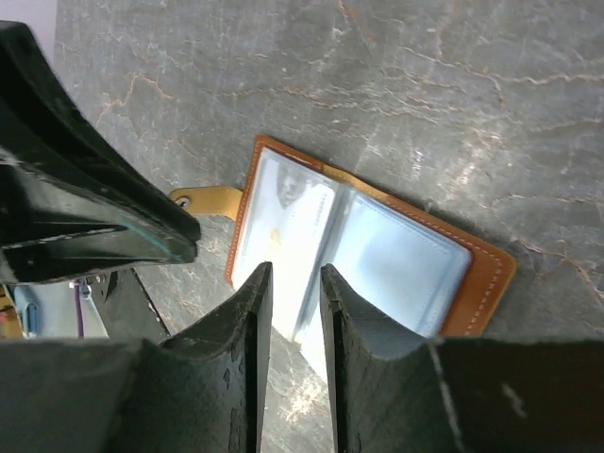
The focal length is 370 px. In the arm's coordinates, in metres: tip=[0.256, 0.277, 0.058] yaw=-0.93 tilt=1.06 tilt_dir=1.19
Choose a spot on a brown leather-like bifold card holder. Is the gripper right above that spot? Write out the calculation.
Brown leather-like bifold card holder: at (305, 214)
Where the gripper would land: (350, 261)
Gap right in the picture ≈ -0.025 m
Gap up in the picture ≈ 0.023 m
Picture right, in the arm's axes = (cos(yaw), sin(yaw)) = (cos(-0.93), sin(-0.93)) = (0.598, -0.802)
Picture up, in the arm's axes = (-sin(yaw), cos(yaw)) = (0.802, 0.598)
Move = gap right × picture right + gap up × picture up = -0.025 × (0.598, -0.802) + 0.023 × (0.802, 0.598) = (0.003, 0.034) m
New position = tip + move = (0.256, 0.277) + (0.003, 0.034) = (0.259, 0.311) m
Length of the move = √(0.003² + 0.034²) = 0.034 m
Lined up (within 0.02 m)? 0.034 ≥ 0.02, so no
